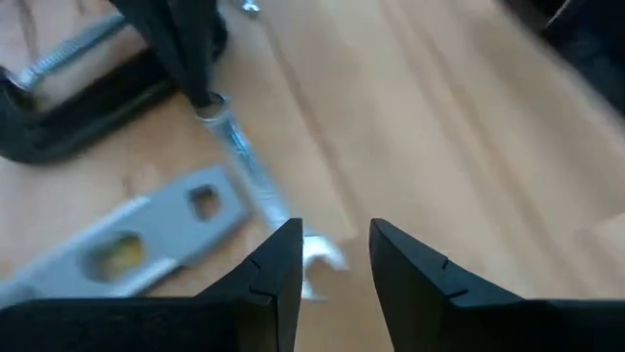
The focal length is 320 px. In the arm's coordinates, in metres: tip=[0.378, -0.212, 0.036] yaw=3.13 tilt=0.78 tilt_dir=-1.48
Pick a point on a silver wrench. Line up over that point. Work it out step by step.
Silver wrench: pixel (216, 116)
Spot straight below the gripper: (346, 257)
Gap right in the picture ≈ -0.072 m
Gap up in the picture ≈ 0.082 m
Picture right, in the arm's axes = (cos(yaw), sin(yaw)) = (cos(3.13), sin(3.13)) = (-1.000, 0.012)
Picture up, in the arm's axes = (-sin(yaw), cos(yaw)) = (-0.012, -1.000)
Move = gap right × picture right + gap up × picture up = -0.072 × (-1.000, 0.012) + 0.082 × (-0.012, -1.000) = (0.071, -0.083) m
New position = tip + move = (0.378, -0.212) + (0.071, -0.083) = (0.449, -0.295) m
Distance to move = √(0.071² + (-0.083)²) = 0.109 m
Already lined up (within 0.02 m)? 0.109 ≥ 0.02, so no
